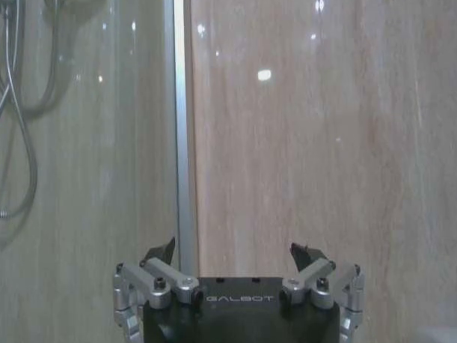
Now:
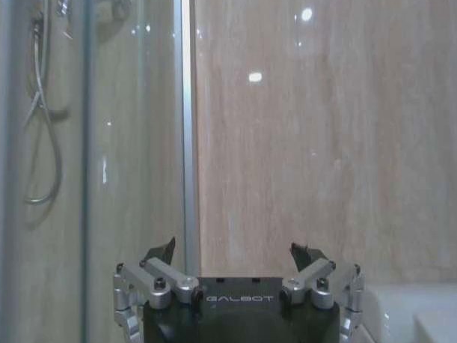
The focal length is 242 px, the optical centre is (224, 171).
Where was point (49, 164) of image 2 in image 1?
[23, 169]
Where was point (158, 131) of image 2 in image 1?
[147, 125]
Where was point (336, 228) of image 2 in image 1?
[377, 244]
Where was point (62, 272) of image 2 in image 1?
[37, 297]
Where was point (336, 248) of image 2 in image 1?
[377, 270]
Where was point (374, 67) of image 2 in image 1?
[422, 30]
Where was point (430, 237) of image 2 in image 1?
out of view
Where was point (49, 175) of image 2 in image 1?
[23, 182]
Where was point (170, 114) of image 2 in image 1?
[162, 104]
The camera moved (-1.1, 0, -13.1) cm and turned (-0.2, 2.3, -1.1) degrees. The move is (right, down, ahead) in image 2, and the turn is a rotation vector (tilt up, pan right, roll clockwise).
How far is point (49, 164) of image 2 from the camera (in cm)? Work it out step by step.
In image 1: (23, 169)
Lens distortion: small
Corrected for the turn = (23, 169) rotated by (0.2, -2.3, 1.1) degrees = (6, 164)
Disparity in x = 6 - 49 = -43 px
Pixels from centre = 6 - 224 = -218 px
Depth = (focal length · move right - pixels from centre · move ahead) / disparity = (242 · (-1.1) - (-218) · (-13.1)) / (-43) = (-266.2 - 2855.8) / (-43) = -3122 / (-43) = 72.6 cm
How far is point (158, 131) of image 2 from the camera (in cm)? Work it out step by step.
In image 1: (147, 125)
Lens distortion: small, but non-square pixels can throw off triangulation
Estimated depth ≈ 66.4 cm
